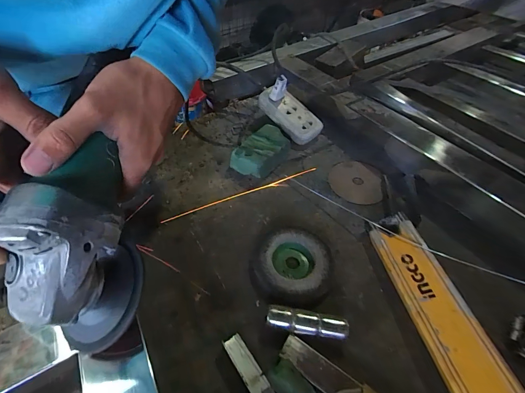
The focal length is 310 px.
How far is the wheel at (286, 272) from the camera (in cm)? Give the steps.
Opposite edges: (250, 267), (332, 267)
Actual size ≈ 9.5 cm
Size in the image = 332 − 250 = 82 px
Distance = focal length × actual size ÷ size in the image = 310 × 9.5 ÷ 82 = 35.9 cm
